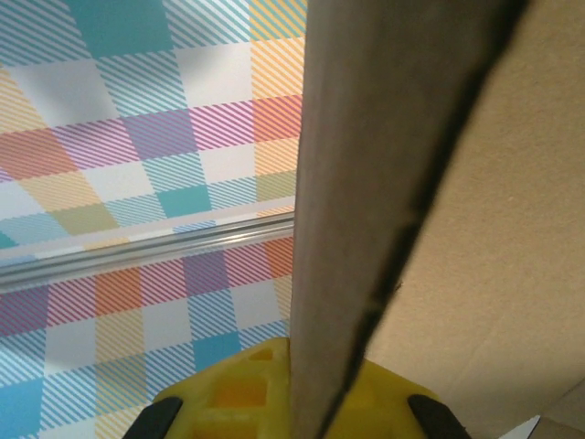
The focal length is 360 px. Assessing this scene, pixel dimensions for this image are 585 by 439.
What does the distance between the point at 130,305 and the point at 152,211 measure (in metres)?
0.195

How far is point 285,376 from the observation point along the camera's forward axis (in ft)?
0.233

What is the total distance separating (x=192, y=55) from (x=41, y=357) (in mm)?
602

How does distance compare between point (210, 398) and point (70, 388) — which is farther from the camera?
point (70, 388)

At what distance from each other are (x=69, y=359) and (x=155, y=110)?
490 millimetres

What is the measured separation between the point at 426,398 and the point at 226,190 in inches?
24.49

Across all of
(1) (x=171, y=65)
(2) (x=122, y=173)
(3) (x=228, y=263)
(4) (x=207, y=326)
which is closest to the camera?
(1) (x=171, y=65)

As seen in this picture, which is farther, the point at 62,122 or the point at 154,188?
the point at 154,188

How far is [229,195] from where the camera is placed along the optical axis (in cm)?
68.0

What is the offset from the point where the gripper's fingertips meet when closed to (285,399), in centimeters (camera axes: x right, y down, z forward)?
(-0.2, -0.3, -2.9)

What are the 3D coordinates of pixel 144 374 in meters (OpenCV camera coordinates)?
(-0.259, 0.277, 0.644)

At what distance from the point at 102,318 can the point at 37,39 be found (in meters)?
0.505

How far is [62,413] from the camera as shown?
606 mm

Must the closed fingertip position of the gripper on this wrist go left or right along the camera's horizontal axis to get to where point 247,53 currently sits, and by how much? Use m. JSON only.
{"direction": "left", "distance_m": 0.051}

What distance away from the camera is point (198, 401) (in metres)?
0.063

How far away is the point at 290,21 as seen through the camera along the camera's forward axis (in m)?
0.408

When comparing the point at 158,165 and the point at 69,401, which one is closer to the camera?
the point at 158,165

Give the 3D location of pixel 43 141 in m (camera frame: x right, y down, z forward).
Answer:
(-0.321, -0.104, 0.466)

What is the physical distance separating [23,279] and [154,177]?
0.374 metres

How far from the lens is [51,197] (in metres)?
0.561

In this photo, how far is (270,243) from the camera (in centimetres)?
78.5

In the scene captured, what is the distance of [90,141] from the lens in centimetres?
48.7

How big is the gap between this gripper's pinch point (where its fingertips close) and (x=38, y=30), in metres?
0.423

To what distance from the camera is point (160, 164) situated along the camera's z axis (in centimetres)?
55.9

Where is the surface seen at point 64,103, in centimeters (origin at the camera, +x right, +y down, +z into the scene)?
(-26.9, -14.1, 42.8)

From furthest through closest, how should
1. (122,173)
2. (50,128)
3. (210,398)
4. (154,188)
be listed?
(154,188) → (122,173) → (50,128) → (210,398)

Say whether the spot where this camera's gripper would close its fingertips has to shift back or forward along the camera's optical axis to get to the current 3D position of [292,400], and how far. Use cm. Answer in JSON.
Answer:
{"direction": "back", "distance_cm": 3.1}
